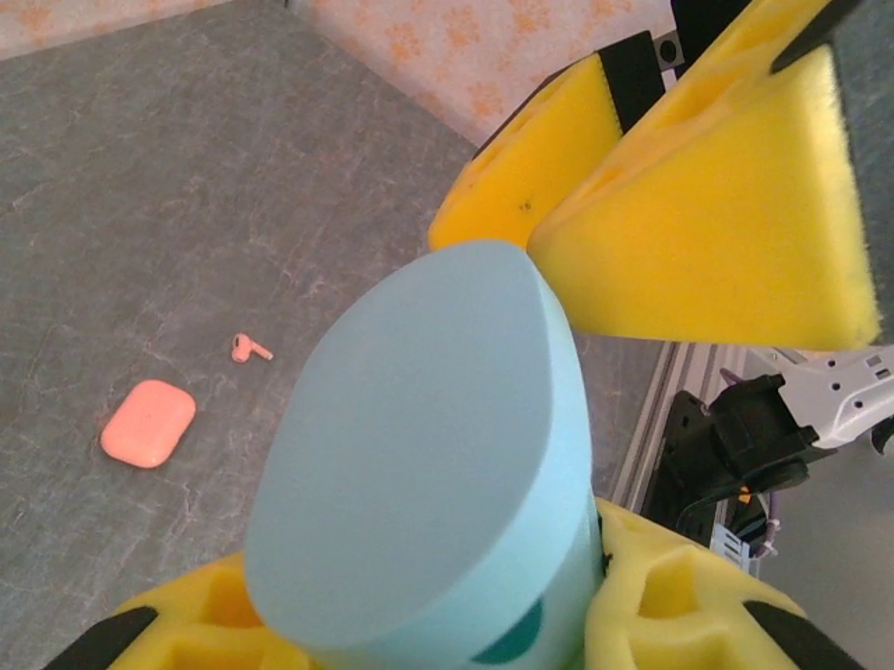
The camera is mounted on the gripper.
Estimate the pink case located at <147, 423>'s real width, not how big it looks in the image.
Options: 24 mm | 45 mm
45 mm
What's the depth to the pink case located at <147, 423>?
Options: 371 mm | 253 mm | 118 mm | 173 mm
371 mm
